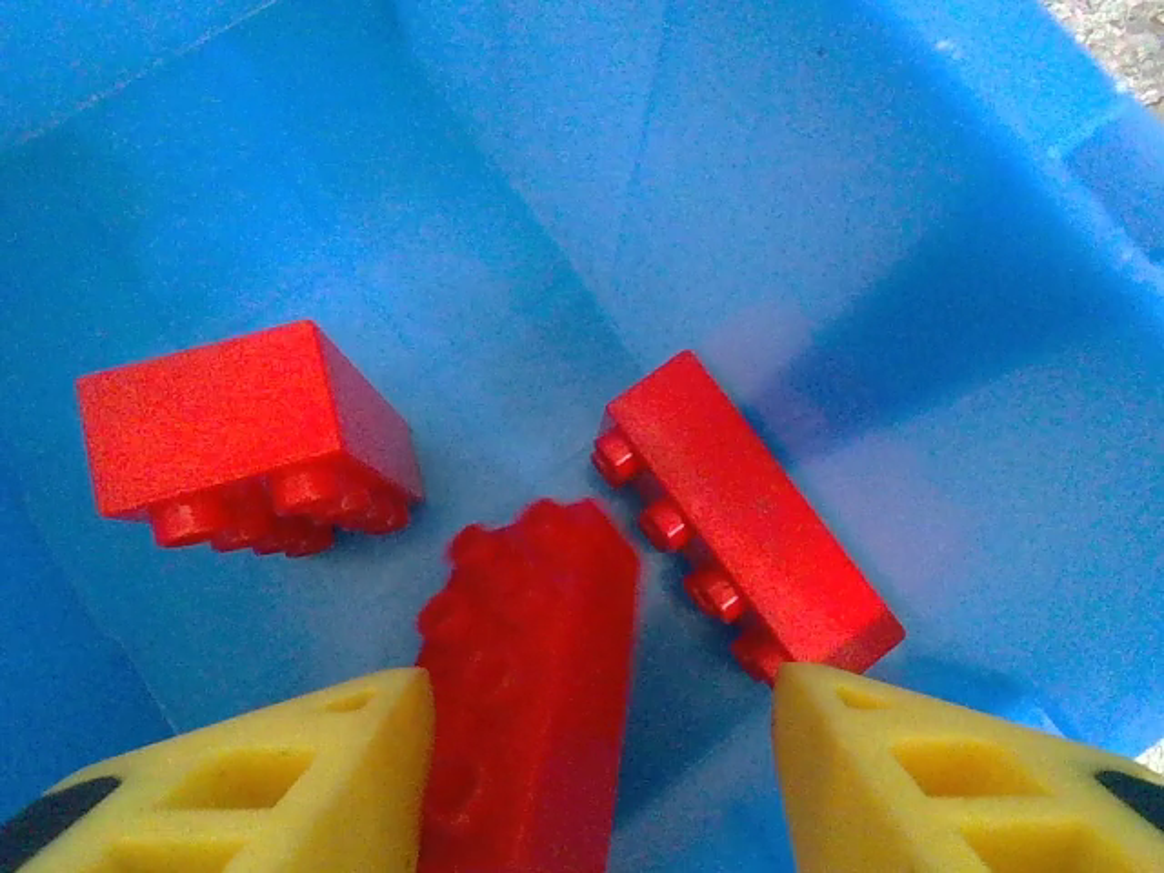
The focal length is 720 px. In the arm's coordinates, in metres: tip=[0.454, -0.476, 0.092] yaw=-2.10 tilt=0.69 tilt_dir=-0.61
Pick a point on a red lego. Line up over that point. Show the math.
Red lego: at (773, 573)
Where the gripper would land: (599, 702)
Gap right in the image: about 0.031 m
Gap up in the image: about 0.018 m
Image right, in the arm's axes = (cos(yaw), sin(yaw)) = (cos(-2.10), sin(-2.10)) = (-0.505, -0.863)
Image up, in the arm's axes = (-sin(yaw), cos(yaw)) = (0.863, -0.505)
Move = gap right * image right + gap up * image up = 0.031 * (-0.505, -0.863) + 0.018 * (0.863, -0.505) = (0.000, -0.036) m
New position = tip + move = (0.454, -0.476) + (0.000, -0.036) = (0.454, -0.512) m
Length of the move = sqrt(0.000^2 + (-0.036)^2) = 0.036 m
Lined up before moving (within 0.02 m)? 0.036 >= 0.02, so no
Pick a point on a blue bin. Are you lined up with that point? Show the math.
Blue bin: at (886, 208)
Where the gripper would land: (599, 702)
Gap right in the image: about 0.025 m
Gap up in the image: about 0.050 m
Image right, in the arm's axes = (cos(yaw), sin(yaw)) = (cos(-2.10), sin(-2.10)) = (-0.505, -0.863)
Image up, in the arm's axes = (-sin(yaw), cos(yaw)) = (0.863, -0.505)
Move = gap right * image right + gap up * image up = 0.025 * (-0.505, -0.863) + 0.050 * (0.863, -0.505) = (0.031, -0.047) m
New position = tip + move = (0.454, -0.476) + (0.031, -0.047) = (0.485, -0.523) m
Length of the move = sqrt(0.031^2 + (-0.047)^2) = 0.056 m
Lined up (within 0.02 m)? 0.056 >= 0.02, so no
